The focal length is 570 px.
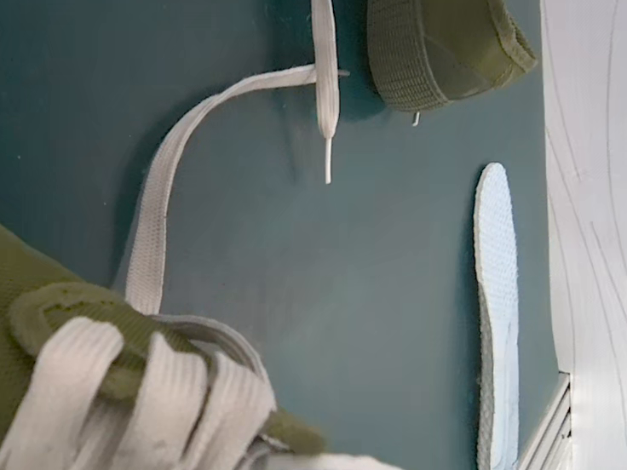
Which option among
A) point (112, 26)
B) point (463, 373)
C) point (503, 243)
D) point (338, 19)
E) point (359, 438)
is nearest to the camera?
point (112, 26)

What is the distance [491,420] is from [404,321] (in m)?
0.156

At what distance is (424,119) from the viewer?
0.376 meters

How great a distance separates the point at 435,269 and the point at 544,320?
279 millimetres

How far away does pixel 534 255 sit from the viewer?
58.4 centimetres

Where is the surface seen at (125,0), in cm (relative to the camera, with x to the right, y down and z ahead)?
(-6.1, -7.0, 18.0)

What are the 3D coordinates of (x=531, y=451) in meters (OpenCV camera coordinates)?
(0.205, 0.200, 0.594)

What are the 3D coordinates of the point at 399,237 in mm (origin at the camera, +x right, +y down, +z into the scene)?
(46, 3, 346)

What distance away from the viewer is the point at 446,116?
40.5 centimetres

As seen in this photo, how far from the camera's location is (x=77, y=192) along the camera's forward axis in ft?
0.538

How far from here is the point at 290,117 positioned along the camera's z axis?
0.257m

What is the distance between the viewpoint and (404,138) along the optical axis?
35.1 cm

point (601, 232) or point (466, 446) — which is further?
point (601, 232)

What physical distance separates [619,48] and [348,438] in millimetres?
486

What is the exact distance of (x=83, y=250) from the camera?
0.543 ft

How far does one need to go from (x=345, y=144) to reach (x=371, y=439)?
0.499 feet

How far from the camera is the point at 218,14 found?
0.216 m

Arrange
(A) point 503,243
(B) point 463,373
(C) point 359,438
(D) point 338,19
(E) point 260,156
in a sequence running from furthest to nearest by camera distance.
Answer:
(A) point 503,243 > (B) point 463,373 > (C) point 359,438 > (D) point 338,19 > (E) point 260,156

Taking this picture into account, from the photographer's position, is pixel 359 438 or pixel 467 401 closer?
pixel 359 438

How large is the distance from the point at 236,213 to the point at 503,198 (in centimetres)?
31.5

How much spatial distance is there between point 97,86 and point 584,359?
0.664 metres

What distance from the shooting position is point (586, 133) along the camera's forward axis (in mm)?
645

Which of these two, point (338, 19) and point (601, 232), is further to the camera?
point (601, 232)
